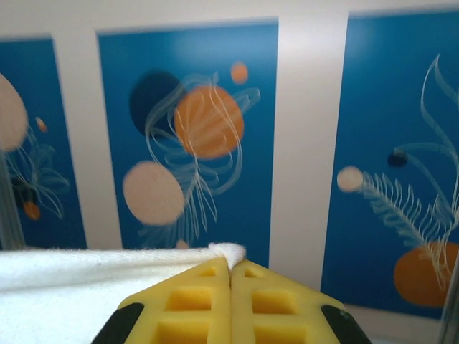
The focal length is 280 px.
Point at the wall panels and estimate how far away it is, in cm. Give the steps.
Pixel: (193, 122)
Opposite edges: (179, 245), (188, 27)
Size in the image = √((188 − 179)² + (245 − 27)²) = 218 px
Actual size ≈ 51.8 cm
Distance = focal length × actual size ÷ size in the image = 280 × 51.8 ÷ 218 = 66.5 cm
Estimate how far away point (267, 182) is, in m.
0.626
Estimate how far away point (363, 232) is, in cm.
59.7
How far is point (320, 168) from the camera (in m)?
0.587
